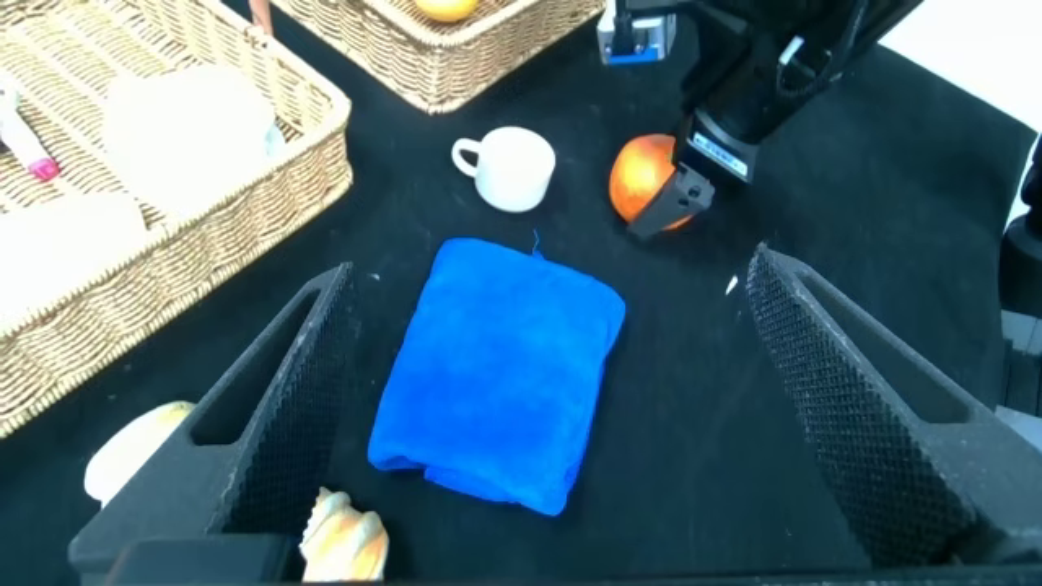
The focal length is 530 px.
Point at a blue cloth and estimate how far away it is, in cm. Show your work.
Pixel: (494, 383)
Edge pixels: (403, 347), (595, 402)
Size in the image = √((595 - 403)² + (402 - 347)²) = 200 px
Real size ≈ 11.5 cm
Depth = focal length · real size / size in the image = 530 · 11.5 / 200 = 30.5 cm
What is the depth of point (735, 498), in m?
0.313
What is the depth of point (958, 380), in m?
0.397
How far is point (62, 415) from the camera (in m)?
0.272
